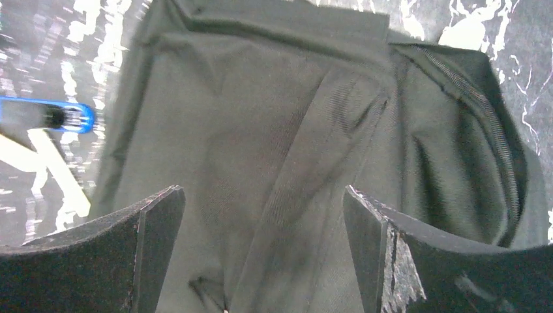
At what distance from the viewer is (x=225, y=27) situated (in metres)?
0.25

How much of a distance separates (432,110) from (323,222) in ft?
0.49

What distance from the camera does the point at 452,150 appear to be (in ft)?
0.84

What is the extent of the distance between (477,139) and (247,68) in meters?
0.20

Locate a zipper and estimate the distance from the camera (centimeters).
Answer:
[486, 109], 22.5 centimeters

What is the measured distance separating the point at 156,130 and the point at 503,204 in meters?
0.29

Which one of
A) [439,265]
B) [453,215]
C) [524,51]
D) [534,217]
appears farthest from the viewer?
[524,51]

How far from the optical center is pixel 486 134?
22.8 centimetres

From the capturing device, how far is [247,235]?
9.54 inches

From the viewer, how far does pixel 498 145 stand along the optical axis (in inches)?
8.77

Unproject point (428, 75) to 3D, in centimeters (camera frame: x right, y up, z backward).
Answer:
(13.1, 7.3, -24.3)

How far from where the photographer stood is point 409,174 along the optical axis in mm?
288

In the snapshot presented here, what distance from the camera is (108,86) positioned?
13.48 inches

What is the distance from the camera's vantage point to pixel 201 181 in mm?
252

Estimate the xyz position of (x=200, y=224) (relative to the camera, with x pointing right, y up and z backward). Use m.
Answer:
(-0.067, -0.057, -0.246)

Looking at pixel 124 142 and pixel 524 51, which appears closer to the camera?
pixel 124 142

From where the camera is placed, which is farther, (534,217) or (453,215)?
(453,215)

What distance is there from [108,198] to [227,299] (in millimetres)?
137
